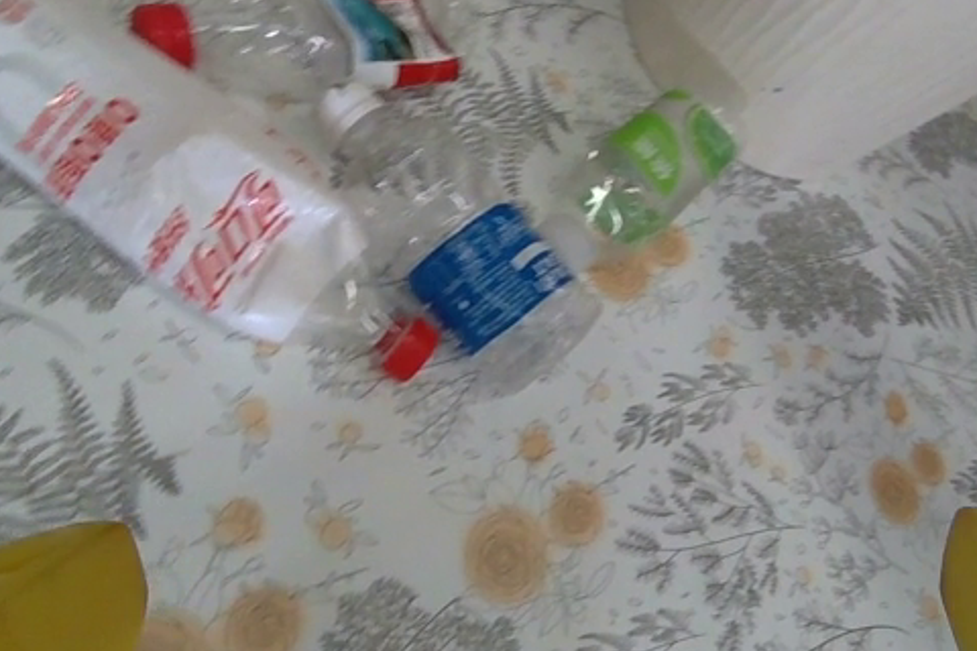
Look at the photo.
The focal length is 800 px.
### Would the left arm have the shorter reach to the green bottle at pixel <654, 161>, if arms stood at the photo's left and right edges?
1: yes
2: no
2

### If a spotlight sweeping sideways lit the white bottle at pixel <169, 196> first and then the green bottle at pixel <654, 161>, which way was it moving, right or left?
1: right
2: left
1

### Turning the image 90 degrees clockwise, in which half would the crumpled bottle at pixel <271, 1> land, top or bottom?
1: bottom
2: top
2

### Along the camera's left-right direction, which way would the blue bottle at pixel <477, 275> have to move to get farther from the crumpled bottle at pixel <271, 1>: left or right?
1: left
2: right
2

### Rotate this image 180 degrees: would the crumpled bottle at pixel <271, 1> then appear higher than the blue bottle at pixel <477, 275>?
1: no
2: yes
1

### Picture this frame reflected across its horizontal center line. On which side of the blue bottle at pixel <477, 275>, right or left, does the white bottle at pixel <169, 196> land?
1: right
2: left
2

